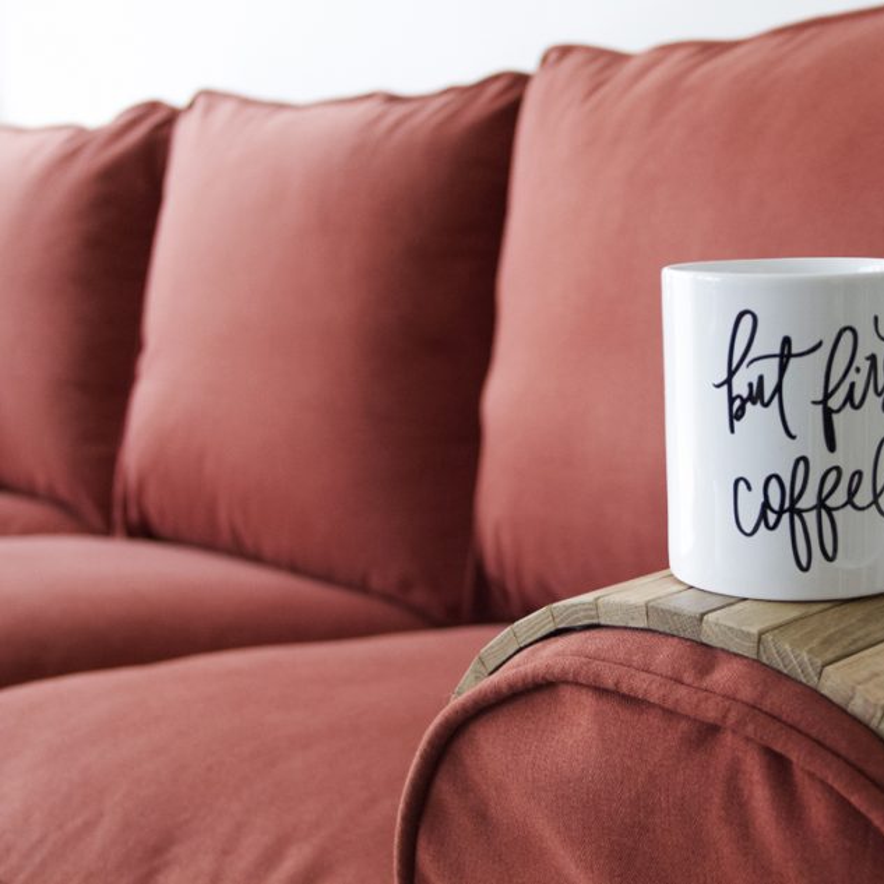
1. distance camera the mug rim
Depth: 26.7 inches.
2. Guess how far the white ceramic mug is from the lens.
Depth: 24.0 inches.
